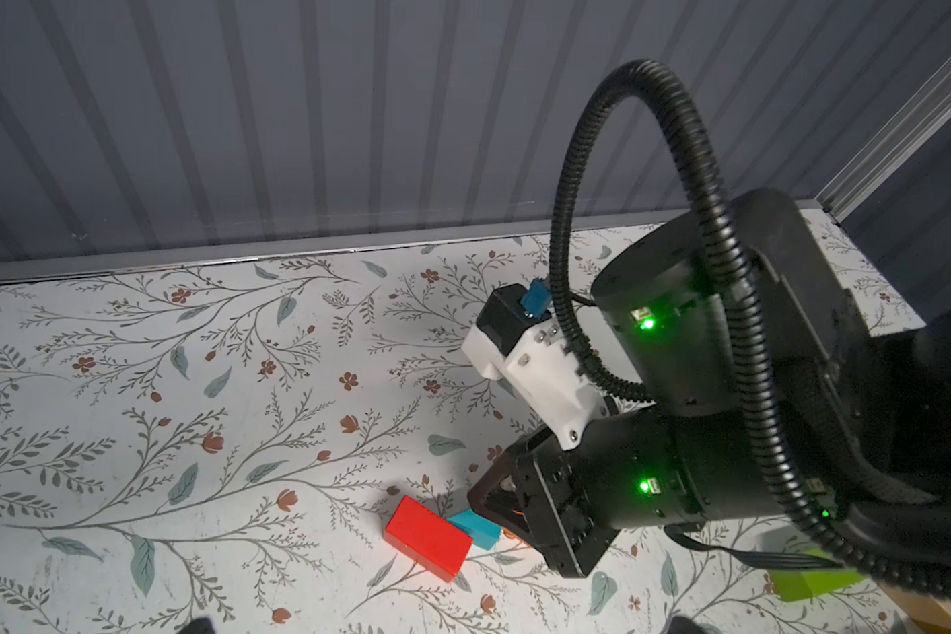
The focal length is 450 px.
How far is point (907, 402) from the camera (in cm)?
15.7
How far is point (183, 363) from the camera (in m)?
0.384
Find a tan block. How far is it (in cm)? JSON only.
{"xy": [947, 622], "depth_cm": 35.2}
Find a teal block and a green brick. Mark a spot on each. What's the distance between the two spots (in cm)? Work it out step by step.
Teal block: pixel (485, 532), depth ≈ 32.6 cm
Green brick: pixel (799, 586), depth ≈ 35.3 cm
Offset across the image ≈ 25.3 cm
Depth offset = 35.3 − 32.6 = 2.7 cm
Straight-line distance = √(offset across the image² + depth offset²) = √(25.3² + 2.7²) = 25.4 cm
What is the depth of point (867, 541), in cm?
14.6
